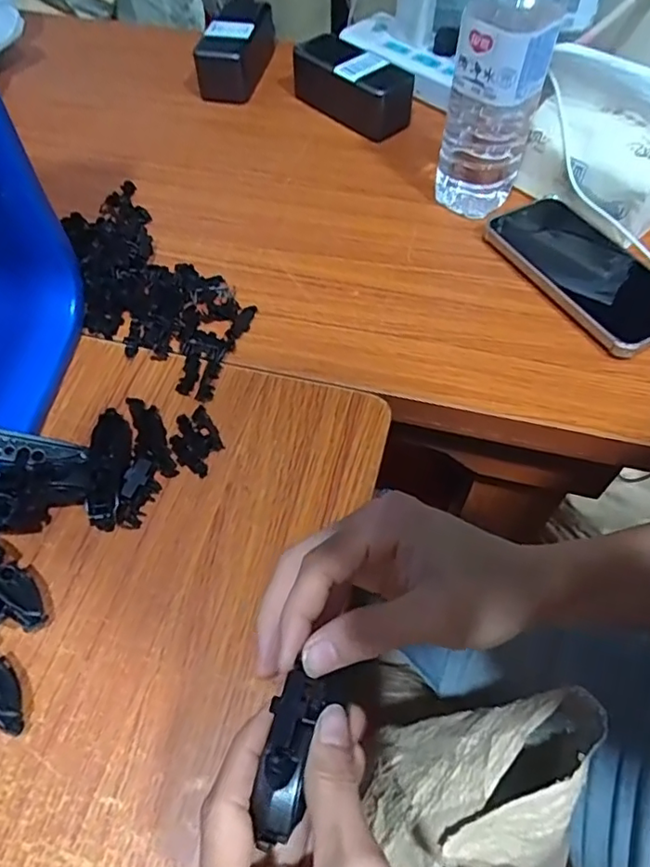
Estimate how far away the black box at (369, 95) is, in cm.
58.1
